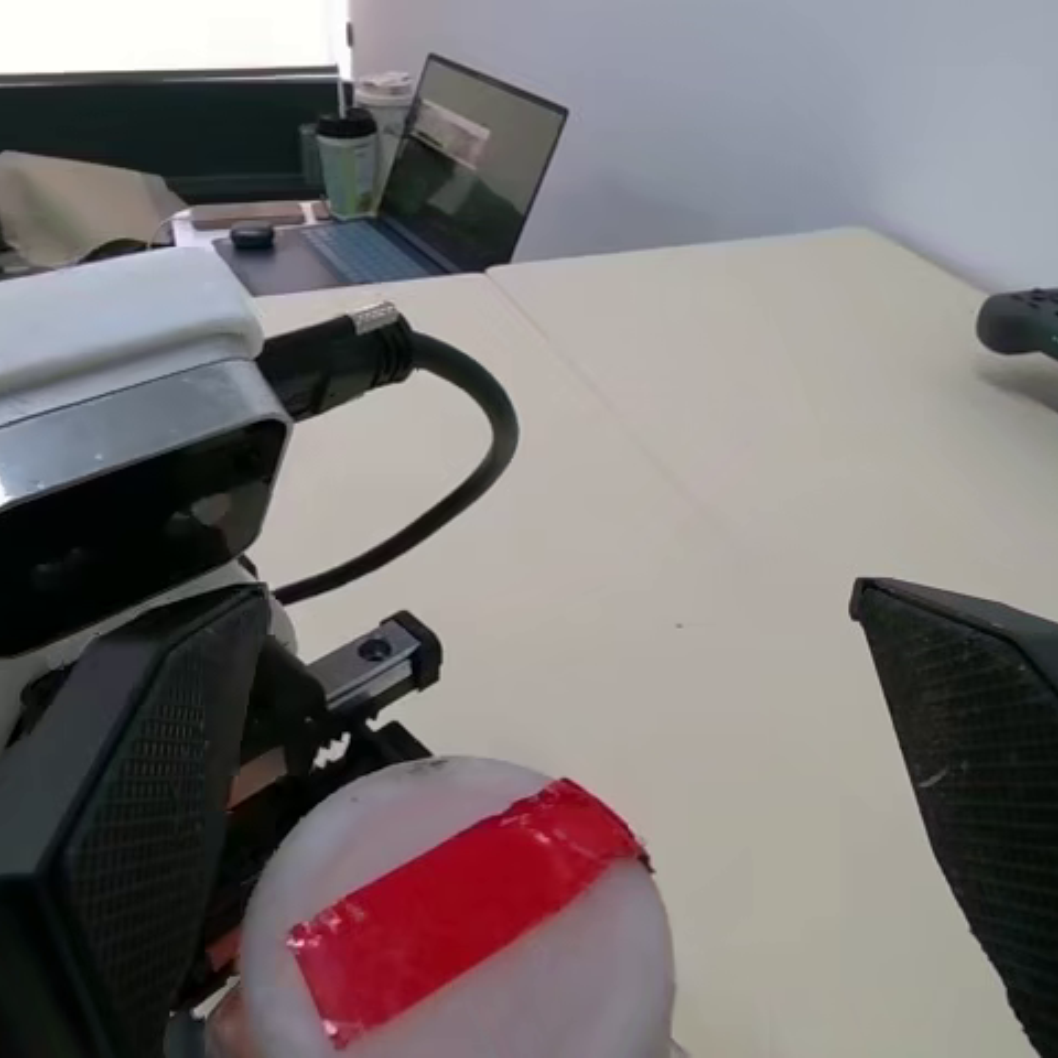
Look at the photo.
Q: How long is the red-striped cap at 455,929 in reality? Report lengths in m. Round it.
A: Taking its longest dimension, the red-striped cap at 455,929 measures about 0.04 m.
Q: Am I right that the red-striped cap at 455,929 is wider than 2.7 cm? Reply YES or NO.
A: NO
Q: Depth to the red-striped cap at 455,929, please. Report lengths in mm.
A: In camera coordinates, the red-striped cap at 455,929 has a depth of 88 mm.
